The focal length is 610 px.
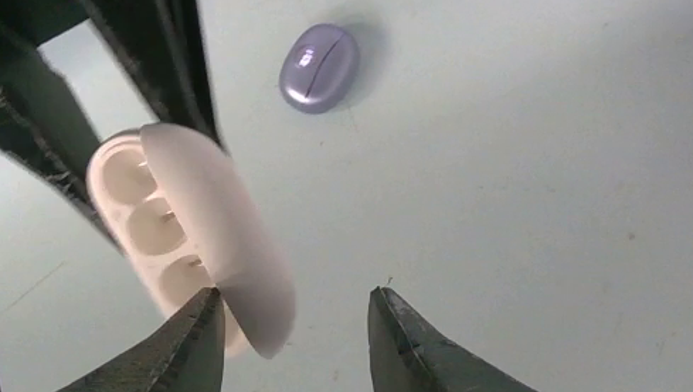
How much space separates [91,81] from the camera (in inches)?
18.08

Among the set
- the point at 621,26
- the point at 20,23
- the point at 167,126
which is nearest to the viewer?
the point at 167,126

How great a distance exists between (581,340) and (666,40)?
0.686ft

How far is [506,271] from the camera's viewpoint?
409mm

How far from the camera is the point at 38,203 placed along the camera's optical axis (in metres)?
0.45

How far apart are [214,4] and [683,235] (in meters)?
0.36

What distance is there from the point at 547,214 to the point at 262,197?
193 mm

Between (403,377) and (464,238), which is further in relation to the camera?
(464,238)

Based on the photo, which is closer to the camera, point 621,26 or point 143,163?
point 143,163

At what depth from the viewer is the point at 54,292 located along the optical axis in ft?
1.42

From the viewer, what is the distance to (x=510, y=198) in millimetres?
418

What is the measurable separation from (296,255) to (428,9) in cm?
19.9

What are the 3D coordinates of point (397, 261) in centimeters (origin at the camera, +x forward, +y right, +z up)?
(41.6, 3.4, -4.5)

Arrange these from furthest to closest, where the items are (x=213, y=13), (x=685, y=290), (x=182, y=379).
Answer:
(x=213, y=13)
(x=685, y=290)
(x=182, y=379)

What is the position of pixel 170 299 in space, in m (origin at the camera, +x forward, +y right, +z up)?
(0.154, -0.046, -0.027)

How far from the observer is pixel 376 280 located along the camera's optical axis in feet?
1.36

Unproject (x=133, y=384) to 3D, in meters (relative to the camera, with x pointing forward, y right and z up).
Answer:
(0.082, -0.030, -0.027)

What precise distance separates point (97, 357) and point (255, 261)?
13.22 inches

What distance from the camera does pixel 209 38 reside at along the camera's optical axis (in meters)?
0.46

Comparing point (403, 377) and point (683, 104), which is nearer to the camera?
point (403, 377)

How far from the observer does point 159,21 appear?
14.0 centimetres

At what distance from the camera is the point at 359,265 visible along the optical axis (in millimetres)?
417

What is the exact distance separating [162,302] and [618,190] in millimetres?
343
